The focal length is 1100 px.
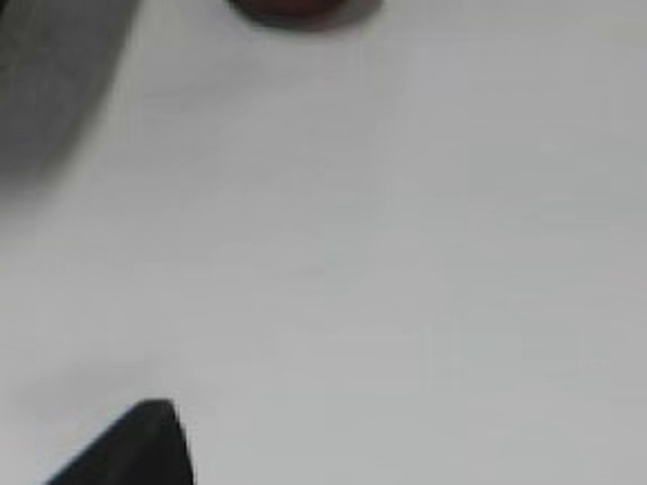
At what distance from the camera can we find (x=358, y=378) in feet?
1.17

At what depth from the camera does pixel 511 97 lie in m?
0.43

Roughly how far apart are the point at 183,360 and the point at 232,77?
5.07 inches

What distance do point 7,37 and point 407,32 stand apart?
0.524 feet

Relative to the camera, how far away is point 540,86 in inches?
16.86

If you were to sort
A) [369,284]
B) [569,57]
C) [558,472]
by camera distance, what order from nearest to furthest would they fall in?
1. [558,472]
2. [369,284]
3. [569,57]

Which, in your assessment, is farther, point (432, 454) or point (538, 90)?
point (538, 90)

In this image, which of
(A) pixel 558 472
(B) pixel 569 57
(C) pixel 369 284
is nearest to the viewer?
(A) pixel 558 472

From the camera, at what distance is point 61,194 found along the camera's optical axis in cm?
41.4

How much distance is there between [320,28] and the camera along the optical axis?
1.498ft

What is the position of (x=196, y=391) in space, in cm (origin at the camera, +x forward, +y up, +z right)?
(36.0, -4.8, -4.0)

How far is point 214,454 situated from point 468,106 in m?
0.17

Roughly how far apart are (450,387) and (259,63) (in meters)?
0.17

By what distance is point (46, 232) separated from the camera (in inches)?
15.91

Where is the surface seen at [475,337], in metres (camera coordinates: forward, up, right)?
(0.362, -0.032, 0.050)

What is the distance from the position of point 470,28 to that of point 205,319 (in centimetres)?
16.8

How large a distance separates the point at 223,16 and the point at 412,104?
0.301 feet

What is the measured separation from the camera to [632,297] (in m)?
0.37

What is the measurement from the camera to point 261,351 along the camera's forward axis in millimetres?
367

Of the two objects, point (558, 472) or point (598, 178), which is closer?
point (558, 472)

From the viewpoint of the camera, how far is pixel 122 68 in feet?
1.48

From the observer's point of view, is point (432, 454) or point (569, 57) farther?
point (569, 57)

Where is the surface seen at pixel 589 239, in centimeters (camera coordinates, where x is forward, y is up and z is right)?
(38.2, 0.1, 9.4)
